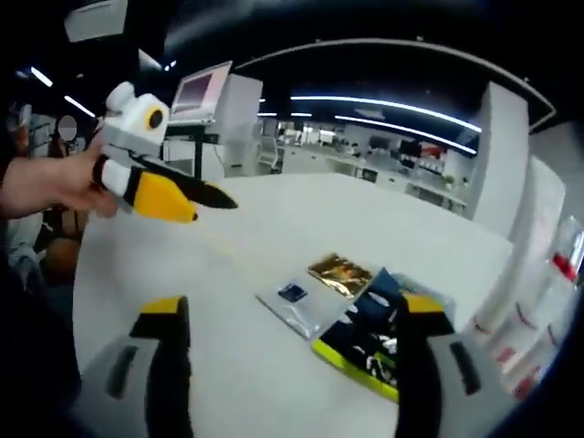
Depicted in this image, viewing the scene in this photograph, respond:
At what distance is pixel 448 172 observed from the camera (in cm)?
385.1

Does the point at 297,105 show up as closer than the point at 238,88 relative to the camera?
No

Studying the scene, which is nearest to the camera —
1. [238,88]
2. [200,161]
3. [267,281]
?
[267,281]

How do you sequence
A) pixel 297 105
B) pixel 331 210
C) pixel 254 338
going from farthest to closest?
pixel 297 105
pixel 331 210
pixel 254 338

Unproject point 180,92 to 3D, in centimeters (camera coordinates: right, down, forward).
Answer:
(-51.3, -57.8, 63.4)

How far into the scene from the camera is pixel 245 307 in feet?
0.501

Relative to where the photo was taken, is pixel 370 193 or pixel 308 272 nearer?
pixel 308 272

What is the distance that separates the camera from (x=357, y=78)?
10.535 feet

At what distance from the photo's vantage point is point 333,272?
220 millimetres

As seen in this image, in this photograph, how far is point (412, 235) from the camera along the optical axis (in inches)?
14.22

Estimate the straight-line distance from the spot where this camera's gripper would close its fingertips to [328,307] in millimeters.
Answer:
55

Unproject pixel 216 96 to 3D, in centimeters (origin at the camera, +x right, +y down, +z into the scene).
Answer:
(-26.3, -42.8, 54.0)

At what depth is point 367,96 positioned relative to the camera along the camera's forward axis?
387.6cm

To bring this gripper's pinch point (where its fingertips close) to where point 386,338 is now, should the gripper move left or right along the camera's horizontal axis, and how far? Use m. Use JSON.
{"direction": "right", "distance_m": 0.070}

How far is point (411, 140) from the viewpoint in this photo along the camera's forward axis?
4.161 metres

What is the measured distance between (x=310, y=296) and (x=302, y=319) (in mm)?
33

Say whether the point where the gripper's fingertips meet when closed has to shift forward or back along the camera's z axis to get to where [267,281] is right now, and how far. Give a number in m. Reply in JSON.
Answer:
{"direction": "forward", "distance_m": 0.063}

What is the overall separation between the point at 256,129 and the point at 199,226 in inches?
175.82

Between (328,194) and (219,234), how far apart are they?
0.382m

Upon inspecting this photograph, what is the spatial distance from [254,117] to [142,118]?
5.208m

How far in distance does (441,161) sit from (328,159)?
382.8cm

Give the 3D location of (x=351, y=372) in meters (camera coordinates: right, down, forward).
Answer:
(0.044, 0.112, 0.099)

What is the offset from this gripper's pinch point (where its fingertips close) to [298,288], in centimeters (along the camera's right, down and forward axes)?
(-0.3, 1.8, 5.9)

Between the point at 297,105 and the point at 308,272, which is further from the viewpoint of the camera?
the point at 297,105

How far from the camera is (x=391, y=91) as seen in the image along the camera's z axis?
3222 millimetres

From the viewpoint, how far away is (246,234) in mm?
278

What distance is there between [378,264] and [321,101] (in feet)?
18.821
